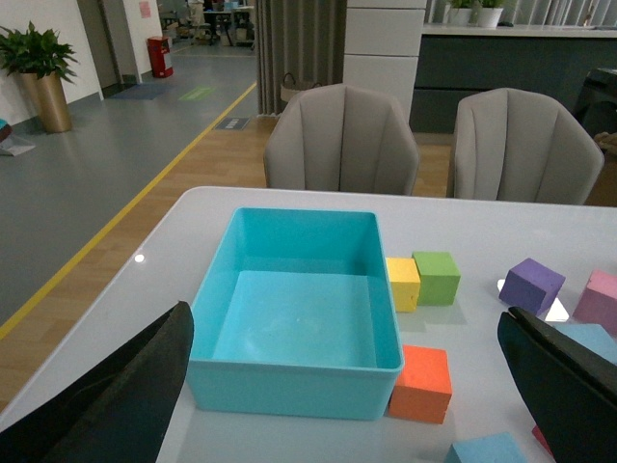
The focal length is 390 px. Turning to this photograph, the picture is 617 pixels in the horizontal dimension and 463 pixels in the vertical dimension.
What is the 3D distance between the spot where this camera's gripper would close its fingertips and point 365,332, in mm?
464

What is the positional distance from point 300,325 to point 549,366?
49.2 centimetres

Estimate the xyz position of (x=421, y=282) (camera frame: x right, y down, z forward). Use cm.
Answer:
(16.9, 6.7, 56.9)

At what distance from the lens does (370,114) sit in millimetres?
981

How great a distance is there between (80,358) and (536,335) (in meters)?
0.573

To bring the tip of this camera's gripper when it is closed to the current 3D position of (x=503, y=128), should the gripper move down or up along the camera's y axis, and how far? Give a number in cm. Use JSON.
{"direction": "up", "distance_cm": 30.7}

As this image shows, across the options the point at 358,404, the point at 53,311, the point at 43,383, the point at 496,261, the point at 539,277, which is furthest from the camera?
the point at 53,311

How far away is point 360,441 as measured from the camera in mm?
418

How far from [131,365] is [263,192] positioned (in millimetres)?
904

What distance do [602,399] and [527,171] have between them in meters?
1.120

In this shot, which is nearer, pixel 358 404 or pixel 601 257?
pixel 358 404

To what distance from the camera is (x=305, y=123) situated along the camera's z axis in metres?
0.996

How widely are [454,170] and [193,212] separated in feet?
2.223

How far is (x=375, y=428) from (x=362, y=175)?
71.9cm

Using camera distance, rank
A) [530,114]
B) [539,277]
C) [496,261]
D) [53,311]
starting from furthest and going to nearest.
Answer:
[53,311] → [530,114] → [496,261] → [539,277]

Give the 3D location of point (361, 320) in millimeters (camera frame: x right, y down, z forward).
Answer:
(78, 123, 565)

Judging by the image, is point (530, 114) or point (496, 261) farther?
point (530, 114)

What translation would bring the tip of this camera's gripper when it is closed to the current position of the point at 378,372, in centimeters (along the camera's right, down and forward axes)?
(6.0, 11.2, 27.5)

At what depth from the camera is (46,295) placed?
5.573ft

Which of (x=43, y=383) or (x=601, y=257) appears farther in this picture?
(x=601, y=257)

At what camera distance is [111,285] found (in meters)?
0.640

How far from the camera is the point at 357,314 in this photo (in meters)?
0.575

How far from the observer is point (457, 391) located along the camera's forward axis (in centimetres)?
47.2

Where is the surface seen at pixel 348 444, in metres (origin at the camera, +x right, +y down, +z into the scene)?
(0.044, 0.226, 0.417)

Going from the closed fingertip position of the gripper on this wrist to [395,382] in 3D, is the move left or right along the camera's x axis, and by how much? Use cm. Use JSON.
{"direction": "right", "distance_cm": 8.5}

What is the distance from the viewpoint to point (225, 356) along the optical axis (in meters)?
0.511

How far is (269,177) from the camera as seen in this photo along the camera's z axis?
1030mm
